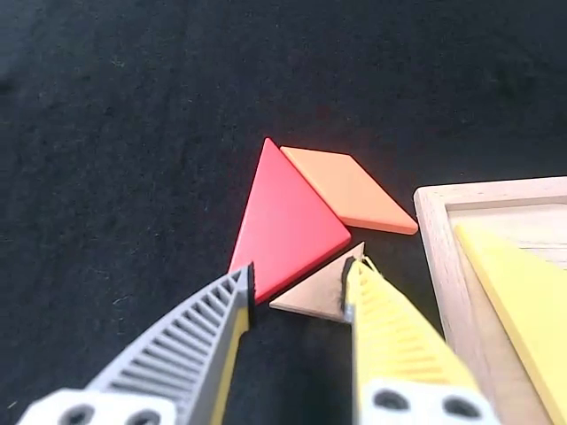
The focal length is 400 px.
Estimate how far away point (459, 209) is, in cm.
18.3
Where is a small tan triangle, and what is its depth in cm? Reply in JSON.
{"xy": [315, 297], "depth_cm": 16.1}
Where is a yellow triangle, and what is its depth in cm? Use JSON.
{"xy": [524, 287], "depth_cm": 15.5}
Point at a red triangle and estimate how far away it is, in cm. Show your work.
Position in the image: (290, 230)
Opposite edges: (233, 254), (310, 188)
Apparent span = sqrt((310 - 233)^2 + (254 - 188)^2) = 101 px
Real span ≈ 4.5 cm
Depth = focal length * real span / apparent span = 400 * 4.5 / 101 = 17.8 cm
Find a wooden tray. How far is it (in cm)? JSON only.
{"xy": [524, 212], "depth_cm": 18.1}
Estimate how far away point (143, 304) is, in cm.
16.8
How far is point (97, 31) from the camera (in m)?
0.243
